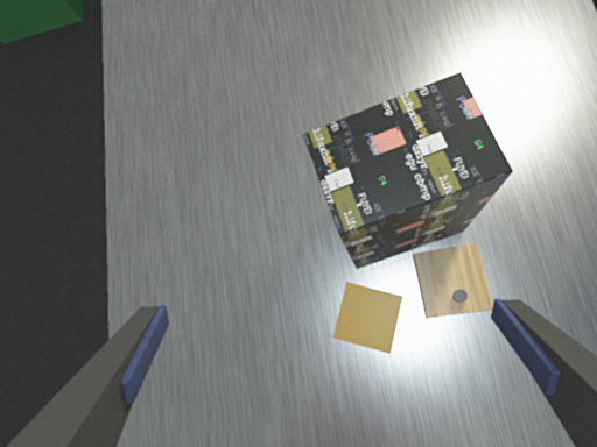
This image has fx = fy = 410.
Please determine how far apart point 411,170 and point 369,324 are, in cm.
17 cm
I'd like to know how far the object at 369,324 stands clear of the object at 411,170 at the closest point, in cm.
2 cm
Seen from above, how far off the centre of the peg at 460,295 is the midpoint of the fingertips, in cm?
10 cm
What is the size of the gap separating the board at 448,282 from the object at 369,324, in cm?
2 cm
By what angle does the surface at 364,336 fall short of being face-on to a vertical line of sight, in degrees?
0 deg
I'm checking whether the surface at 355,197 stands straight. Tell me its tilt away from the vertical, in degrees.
90 deg
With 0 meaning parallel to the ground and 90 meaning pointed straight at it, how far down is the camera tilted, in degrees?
72 deg
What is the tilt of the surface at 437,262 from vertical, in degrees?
90 deg
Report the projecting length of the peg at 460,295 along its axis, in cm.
1 cm
